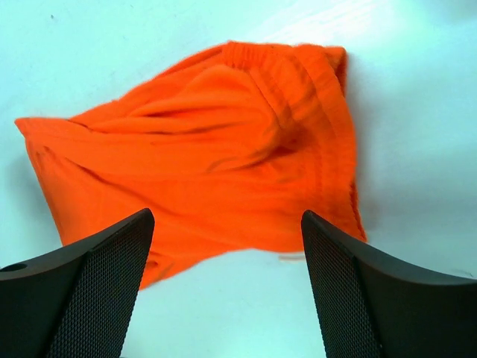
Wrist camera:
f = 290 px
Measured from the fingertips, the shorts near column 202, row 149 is 0.15 meters away.
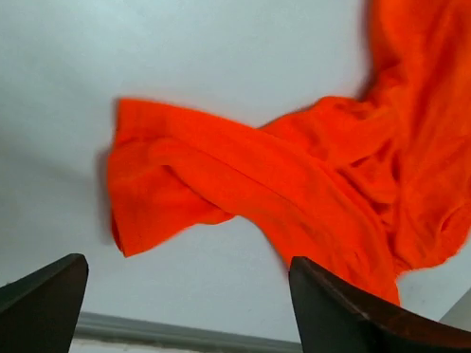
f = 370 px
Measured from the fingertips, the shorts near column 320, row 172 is 0.23 meters away.
